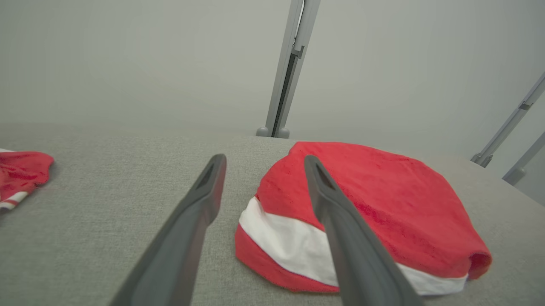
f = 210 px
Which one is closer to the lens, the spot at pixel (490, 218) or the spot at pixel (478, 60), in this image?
The spot at pixel (490, 218) sits closer.
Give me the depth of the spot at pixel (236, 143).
Somewhere near 34.6 cm.
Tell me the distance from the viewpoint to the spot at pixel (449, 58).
Estimated at 65.9 cm.
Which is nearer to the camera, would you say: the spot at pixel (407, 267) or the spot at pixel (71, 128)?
The spot at pixel (407, 267) is closer to the camera.
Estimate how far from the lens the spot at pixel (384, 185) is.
About 21.3 cm.
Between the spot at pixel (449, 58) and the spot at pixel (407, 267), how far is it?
They're about 79.4 cm apart.
